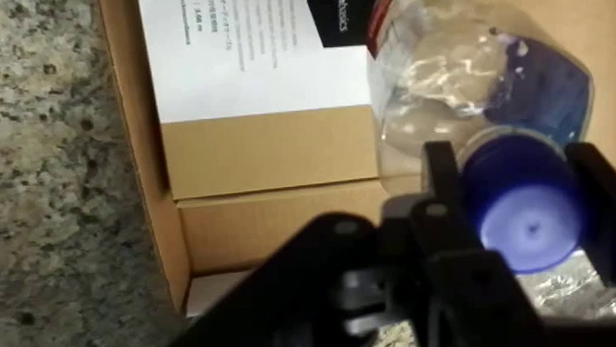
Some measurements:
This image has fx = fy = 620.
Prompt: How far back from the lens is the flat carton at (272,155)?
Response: ~36.3 cm.

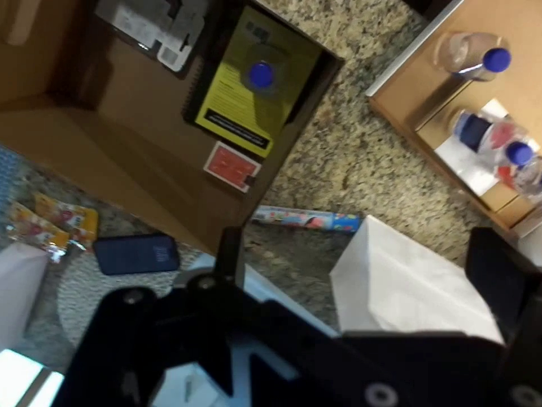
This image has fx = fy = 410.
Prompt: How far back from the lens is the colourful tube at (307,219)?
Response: ~79.7 cm.

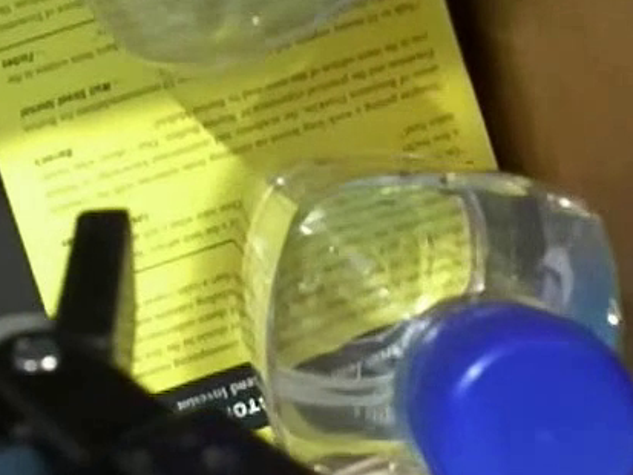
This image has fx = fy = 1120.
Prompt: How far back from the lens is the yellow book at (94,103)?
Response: ~31.9 cm.

